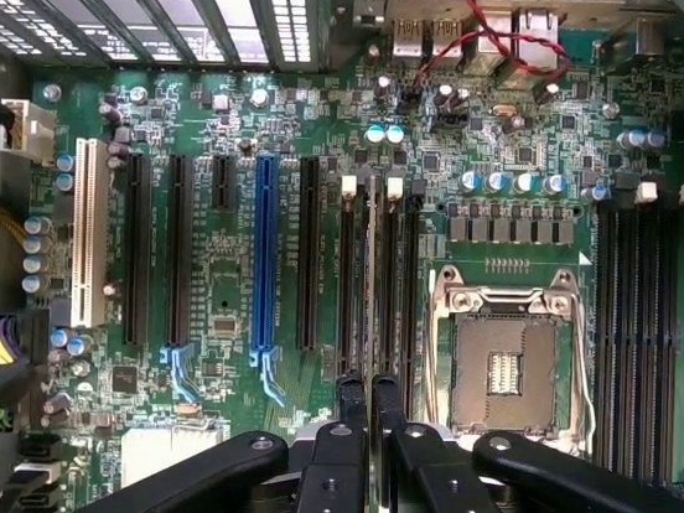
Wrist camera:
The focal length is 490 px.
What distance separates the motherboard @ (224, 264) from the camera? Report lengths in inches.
9 in
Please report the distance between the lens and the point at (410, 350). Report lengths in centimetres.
23 cm
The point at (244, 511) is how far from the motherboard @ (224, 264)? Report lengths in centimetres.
15 cm
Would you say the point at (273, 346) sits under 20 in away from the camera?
Yes
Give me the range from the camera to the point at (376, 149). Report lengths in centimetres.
23 cm
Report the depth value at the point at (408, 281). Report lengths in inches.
9 in
